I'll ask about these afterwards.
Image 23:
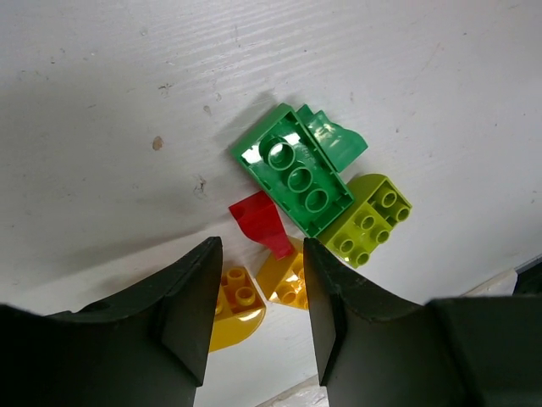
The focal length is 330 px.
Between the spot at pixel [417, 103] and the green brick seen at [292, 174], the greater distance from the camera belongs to the spot at pixel [417, 103].
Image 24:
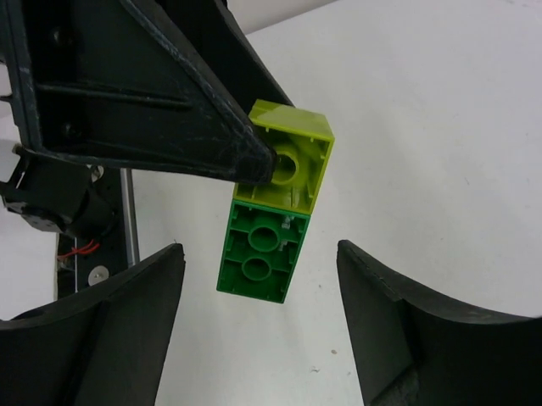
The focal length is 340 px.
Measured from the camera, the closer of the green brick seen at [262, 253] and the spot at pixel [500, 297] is the green brick seen at [262, 253].
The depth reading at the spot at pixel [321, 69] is 20.6 inches.
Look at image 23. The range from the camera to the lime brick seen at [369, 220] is 6.7 inches.
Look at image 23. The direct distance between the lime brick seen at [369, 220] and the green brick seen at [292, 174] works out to 2.0 inches.
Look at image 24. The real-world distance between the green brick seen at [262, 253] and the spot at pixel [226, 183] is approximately 13.2 inches.
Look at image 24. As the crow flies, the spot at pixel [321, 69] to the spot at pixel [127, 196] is 13.8 inches.
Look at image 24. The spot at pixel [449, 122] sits 17.1 inches from the camera.
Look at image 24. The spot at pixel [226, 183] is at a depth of 18.4 inches.
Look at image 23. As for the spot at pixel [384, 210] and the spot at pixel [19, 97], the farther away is the spot at pixel [384, 210].
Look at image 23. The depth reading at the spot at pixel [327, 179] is 6.3 inches.
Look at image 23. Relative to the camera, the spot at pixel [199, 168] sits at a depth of 5.7 inches.
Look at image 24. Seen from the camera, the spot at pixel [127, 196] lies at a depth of 19.0 inches.
